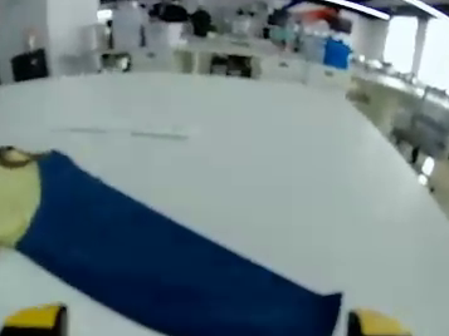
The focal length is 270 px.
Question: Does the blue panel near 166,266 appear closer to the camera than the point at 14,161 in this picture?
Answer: yes

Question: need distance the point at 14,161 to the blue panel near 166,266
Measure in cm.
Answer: 34.5 cm

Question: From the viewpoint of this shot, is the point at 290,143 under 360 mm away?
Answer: no

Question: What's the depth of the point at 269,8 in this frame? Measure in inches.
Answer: 214.7 in

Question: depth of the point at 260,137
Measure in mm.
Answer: 486 mm

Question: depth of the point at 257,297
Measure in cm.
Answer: 19.5 cm

